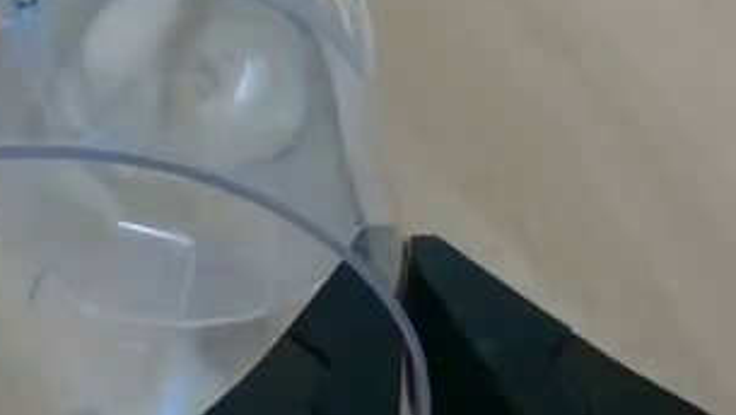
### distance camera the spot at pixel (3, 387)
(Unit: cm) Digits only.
29.0

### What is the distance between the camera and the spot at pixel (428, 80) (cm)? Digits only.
26.2

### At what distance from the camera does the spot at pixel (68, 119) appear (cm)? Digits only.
19.0

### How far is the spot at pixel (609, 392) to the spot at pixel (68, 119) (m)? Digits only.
0.158

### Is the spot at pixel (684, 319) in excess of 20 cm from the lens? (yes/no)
yes

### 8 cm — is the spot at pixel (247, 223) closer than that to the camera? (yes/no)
no

